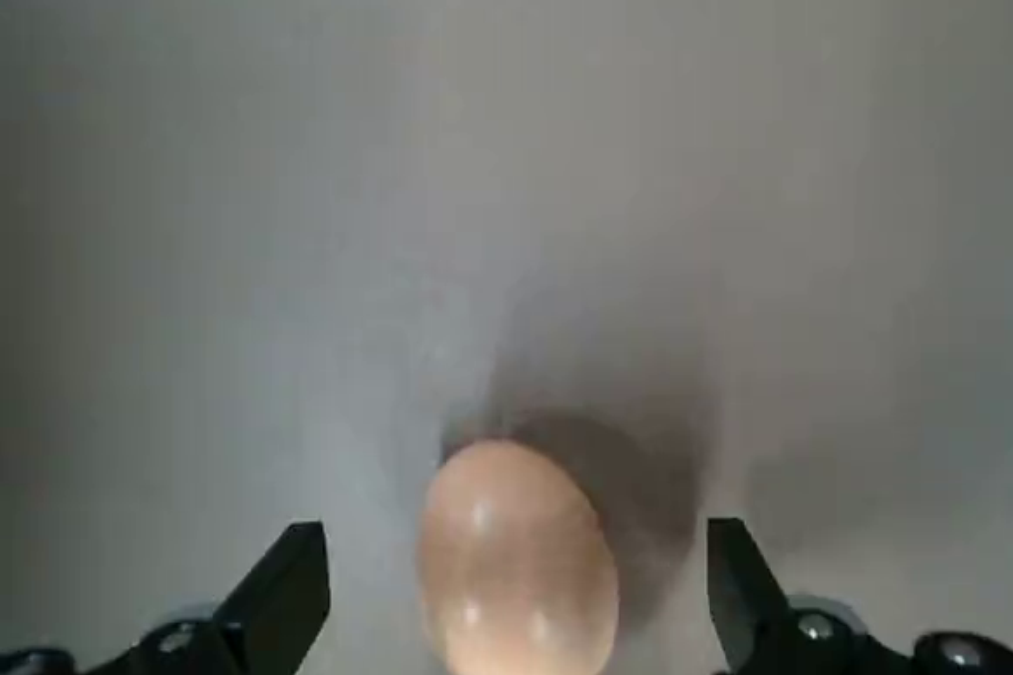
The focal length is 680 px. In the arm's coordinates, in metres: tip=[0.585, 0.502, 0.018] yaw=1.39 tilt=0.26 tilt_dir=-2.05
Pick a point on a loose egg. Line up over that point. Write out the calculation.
Loose egg: at (520, 571)
Going straight down, the gripper lands at: (523, 527)
Offset right in the picture ≈ 0.005 m
Offset up in the picture ≈ -0.001 m
Picture right, in the arm's axes = (cos(yaw), sin(yaw)) = (cos(1.39), sin(1.39)) = (0.180, 0.984)
Picture up, in the arm's axes = (-sin(yaw), cos(yaw)) = (-0.984, 0.180)
Move = offset right × picture right + offset up × picture up = 0.005 × (0.180, 0.984) + (-0.001) × (-0.984, 0.180) = (0.002, 0.005) m
New position = tip + move = (0.585, 0.502) + (0.002, 0.005) = (0.587, 0.507) m
Distance to move = √(0.002² + 0.005²) = 0.005 m
Lined up before the move (within 0.02 m)? 0.005 < 0.02, so yes
